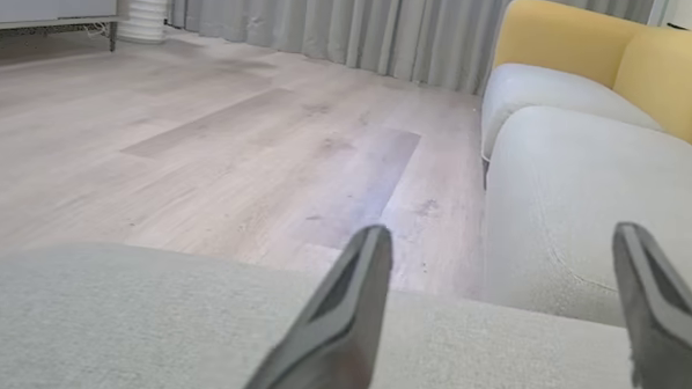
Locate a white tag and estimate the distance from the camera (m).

Not visible

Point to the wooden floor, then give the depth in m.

(x=46, y=137), 1.7 meters

